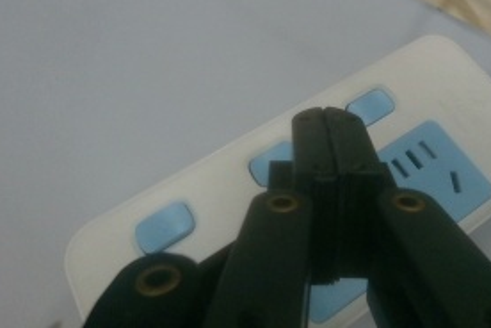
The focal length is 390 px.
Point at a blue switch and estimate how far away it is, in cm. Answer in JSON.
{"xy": [168, 225], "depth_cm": 12.6}
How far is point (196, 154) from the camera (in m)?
0.171
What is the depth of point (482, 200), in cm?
13.2
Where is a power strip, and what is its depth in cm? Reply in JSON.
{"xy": [466, 150], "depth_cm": 14.0}
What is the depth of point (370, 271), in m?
0.077
